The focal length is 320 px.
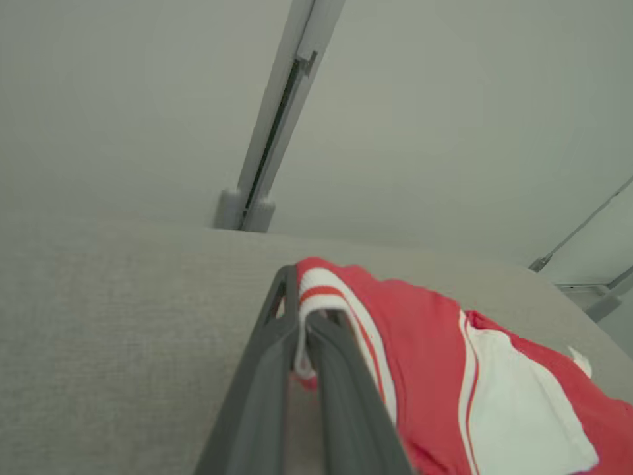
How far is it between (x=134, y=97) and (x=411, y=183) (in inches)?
21.37

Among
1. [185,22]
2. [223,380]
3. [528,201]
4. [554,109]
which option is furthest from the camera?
[528,201]

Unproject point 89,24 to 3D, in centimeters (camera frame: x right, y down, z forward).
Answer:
(-28.0, -26.4, 38.1)

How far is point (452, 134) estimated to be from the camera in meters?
0.66

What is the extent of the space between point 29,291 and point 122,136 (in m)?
0.38

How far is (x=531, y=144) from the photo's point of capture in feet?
2.42

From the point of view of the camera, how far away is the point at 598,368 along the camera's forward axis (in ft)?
1.28

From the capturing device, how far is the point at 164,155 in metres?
0.52

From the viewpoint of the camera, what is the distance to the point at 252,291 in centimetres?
24.4

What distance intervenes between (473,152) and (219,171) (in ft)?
1.75

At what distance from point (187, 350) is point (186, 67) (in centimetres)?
42.0

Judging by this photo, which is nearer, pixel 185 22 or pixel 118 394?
pixel 118 394

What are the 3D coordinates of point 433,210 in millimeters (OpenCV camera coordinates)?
(286, -65, 794)

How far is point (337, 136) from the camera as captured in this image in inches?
22.96

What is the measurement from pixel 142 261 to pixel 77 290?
0.156 ft

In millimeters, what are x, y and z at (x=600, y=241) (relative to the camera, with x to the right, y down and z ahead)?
(983, 12, 1092)

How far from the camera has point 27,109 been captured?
0.41 meters

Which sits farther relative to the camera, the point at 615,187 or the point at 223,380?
the point at 615,187

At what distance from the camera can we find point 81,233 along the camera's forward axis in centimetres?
22.7

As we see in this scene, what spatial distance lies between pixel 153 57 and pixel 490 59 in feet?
1.80

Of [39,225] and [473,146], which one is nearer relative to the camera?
[39,225]

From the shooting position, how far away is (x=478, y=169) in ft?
2.44

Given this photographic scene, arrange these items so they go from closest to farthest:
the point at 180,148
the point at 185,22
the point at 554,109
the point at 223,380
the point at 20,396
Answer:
the point at 20,396 → the point at 223,380 → the point at 185,22 → the point at 180,148 → the point at 554,109
